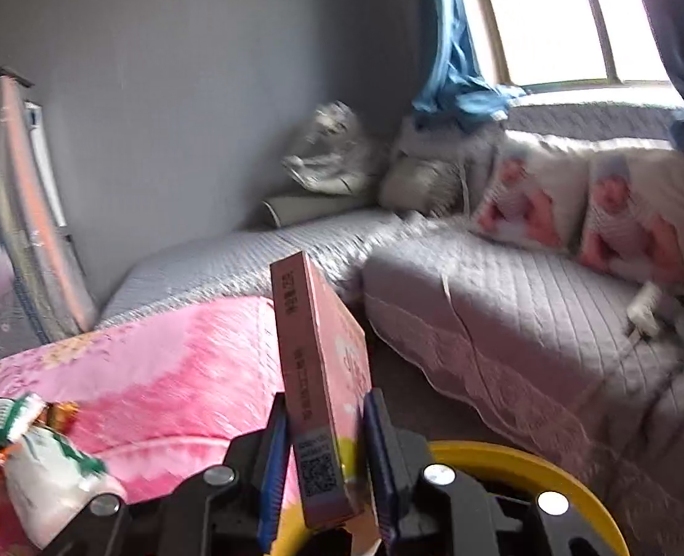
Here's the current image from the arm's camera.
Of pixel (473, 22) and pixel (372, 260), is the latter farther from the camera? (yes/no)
no

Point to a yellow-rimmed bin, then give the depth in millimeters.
(560, 476), 229 mm

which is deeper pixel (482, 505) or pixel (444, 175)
pixel (444, 175)

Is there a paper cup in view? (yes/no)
no

